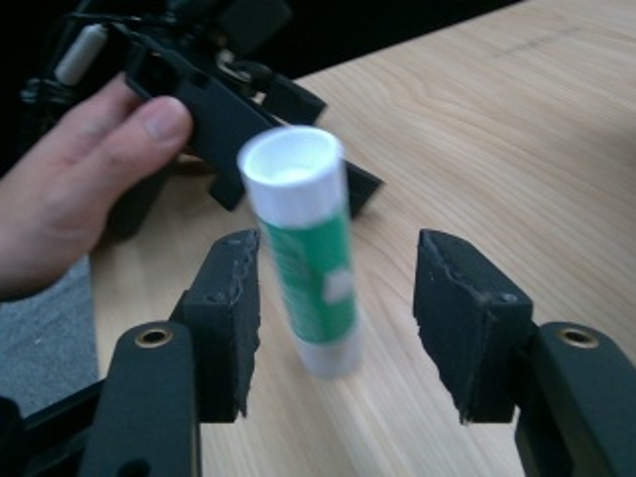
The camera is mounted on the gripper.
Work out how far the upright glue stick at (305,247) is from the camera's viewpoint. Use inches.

4.8 inches

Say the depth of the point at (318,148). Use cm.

12.2 centimetres

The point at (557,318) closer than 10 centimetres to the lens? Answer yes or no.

no

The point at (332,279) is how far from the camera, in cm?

13.3 centimetres

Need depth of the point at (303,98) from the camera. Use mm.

275 millimetres

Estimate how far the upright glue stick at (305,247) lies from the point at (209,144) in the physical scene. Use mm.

87 millimetres

